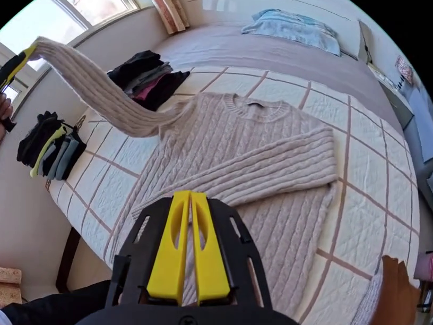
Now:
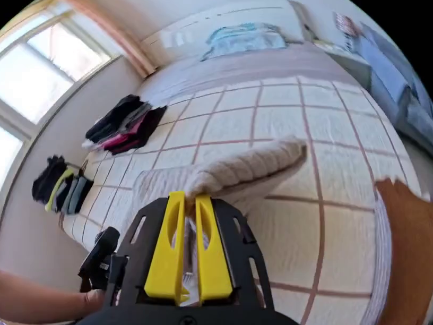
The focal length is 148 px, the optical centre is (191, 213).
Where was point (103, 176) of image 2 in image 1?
[98, 140]
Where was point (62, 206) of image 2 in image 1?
[48, 172]
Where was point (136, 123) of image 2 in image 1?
[146, 87]
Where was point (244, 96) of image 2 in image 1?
[286, 92]
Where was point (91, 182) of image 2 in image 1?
[84, 145]
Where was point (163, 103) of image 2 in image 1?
[186, 67]
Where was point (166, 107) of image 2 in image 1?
[188, 73]
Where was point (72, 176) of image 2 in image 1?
[63, 137]
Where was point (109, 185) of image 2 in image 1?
[101, 156]
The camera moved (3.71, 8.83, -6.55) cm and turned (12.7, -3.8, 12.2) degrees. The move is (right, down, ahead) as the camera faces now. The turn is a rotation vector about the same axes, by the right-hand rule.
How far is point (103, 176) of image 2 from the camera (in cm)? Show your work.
In image 1: (98, 140)
Lens distortion: too large to triangulate
Estimated depth: about 66.3 cm
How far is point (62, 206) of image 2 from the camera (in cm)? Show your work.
In image 1: (48, 172)
Lens distortion: too large to triangulate
Estimated depth: about 61.9 cm
